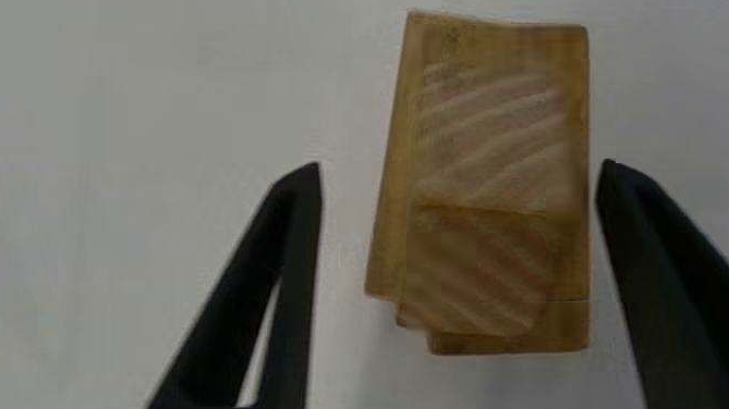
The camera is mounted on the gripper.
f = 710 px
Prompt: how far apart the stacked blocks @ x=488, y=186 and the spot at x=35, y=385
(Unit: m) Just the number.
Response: 0.135

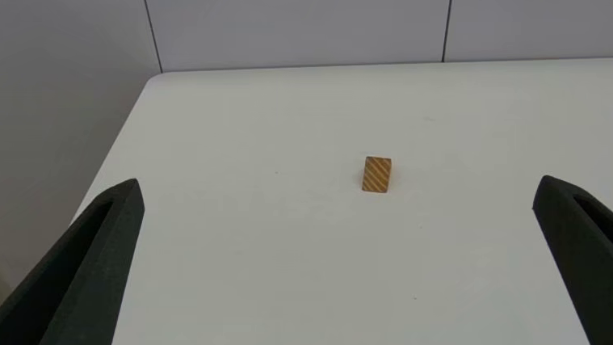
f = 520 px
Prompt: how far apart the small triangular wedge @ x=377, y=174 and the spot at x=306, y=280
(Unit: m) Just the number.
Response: 0.143

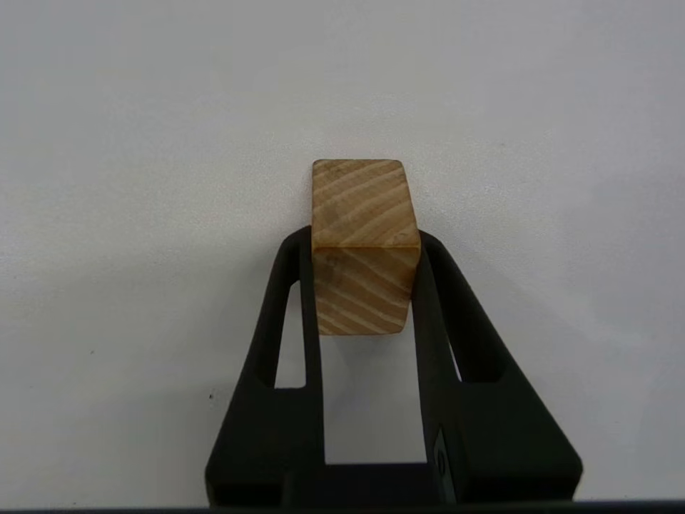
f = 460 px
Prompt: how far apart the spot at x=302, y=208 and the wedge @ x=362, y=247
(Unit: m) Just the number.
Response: 0.033

